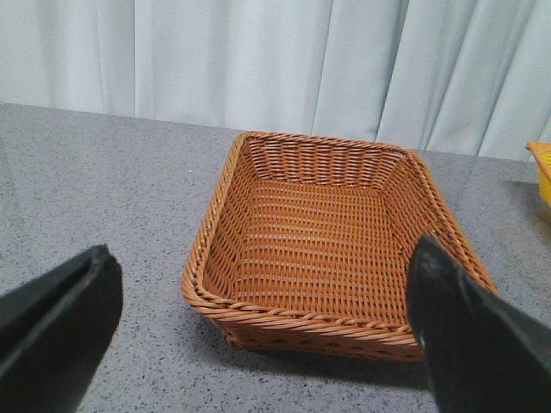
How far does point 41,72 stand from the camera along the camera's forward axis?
71.6 cm

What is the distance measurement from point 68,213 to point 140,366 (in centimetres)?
23.1

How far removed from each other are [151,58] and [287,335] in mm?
545

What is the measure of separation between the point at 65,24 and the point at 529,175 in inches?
31.05

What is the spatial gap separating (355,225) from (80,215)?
312 mm

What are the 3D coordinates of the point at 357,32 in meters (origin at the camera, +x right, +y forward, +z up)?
(0.127, 0.659, 0.241)

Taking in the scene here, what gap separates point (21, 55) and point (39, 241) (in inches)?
16.77

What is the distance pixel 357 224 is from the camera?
0.50 meters

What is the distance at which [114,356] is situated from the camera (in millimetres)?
321

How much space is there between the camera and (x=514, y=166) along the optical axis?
736 millimetres

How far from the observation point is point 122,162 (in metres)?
0.60

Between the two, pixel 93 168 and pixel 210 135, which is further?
pixel 210 135

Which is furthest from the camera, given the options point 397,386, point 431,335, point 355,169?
point 355,169

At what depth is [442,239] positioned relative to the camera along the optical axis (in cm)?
40.8

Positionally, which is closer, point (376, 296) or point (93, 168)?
point (376, 296)

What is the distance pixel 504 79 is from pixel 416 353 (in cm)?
57.0

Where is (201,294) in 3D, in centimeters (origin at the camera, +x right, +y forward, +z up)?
(-5.2, 29.4, -7.5)

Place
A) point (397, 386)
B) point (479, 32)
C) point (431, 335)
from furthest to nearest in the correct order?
point (479, 32)
point (397, 386)
point (431, 335)

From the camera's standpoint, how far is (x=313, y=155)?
1.866ft

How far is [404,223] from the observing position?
18.82 inches

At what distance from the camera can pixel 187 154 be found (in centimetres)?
64.1

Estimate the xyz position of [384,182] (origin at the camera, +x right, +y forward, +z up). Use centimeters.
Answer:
(14.5, 56.5, 0.6)

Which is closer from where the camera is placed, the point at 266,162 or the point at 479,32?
the point at 266,162
